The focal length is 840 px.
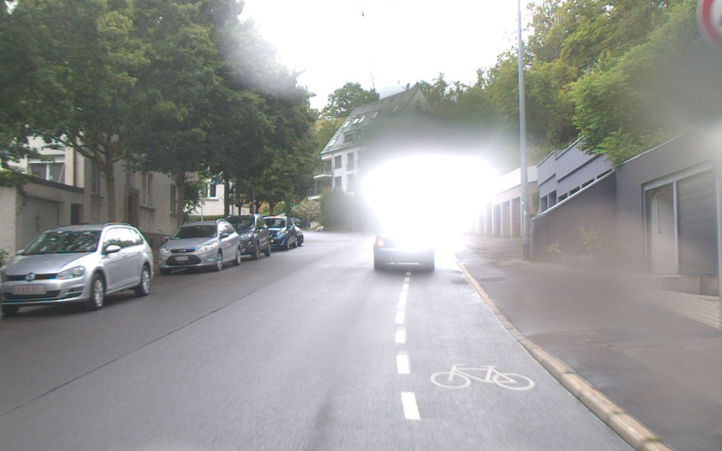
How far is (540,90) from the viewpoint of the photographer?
188 ft

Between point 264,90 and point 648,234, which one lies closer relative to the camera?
point 648,234

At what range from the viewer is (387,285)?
18846 millimetres

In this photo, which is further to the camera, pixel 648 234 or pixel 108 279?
pixel 648 234

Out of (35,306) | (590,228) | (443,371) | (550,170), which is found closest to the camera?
(443,371)

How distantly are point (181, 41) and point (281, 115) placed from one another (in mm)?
13781

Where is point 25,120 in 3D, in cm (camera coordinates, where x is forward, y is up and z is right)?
(1875, 228, -762)

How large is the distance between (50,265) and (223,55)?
17380 mm

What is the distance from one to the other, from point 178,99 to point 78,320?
1365 centimetres

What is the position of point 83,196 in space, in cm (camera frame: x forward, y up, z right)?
(3068, 102, -1027)

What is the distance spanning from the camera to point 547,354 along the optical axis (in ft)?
30.0

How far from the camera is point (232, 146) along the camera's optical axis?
113 ft

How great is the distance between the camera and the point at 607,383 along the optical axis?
7509 millimetres

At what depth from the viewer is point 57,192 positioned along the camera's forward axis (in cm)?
2857

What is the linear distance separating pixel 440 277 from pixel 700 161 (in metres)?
6.63

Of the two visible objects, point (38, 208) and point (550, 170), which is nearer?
point (38, 208)

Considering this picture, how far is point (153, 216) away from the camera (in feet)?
128

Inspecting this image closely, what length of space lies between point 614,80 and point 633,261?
17.8ft

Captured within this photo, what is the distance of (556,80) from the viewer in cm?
6604

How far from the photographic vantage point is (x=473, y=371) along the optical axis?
8505 millimetres

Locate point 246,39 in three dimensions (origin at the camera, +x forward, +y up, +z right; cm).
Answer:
(3024, 644, -417)

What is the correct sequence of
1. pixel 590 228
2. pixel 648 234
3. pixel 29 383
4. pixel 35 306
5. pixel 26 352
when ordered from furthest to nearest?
pixel 590 228
pixel 648 234
pixel 35 306
pixel 26 352
pixel 29 383

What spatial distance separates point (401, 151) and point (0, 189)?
2153 inches
